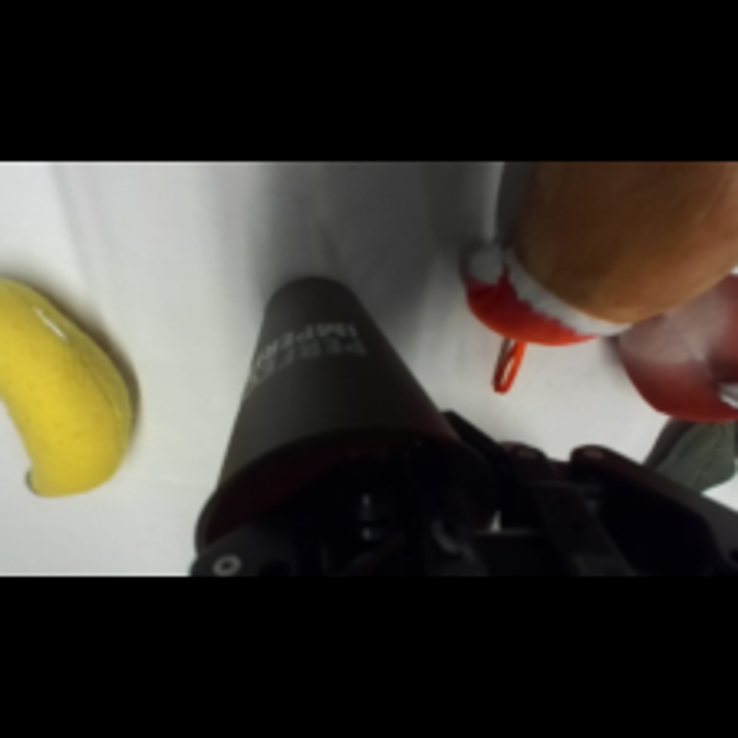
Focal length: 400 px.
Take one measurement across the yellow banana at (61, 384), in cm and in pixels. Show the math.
True span ≈ 11.2 cm
Endpoints: (28, 289), (96, 485)
Span in the image = √((96 − 28)² + (485 − 289)²) = 207 px
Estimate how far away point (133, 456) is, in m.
0.27
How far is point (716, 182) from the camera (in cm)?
13.2
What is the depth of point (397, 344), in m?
0.24
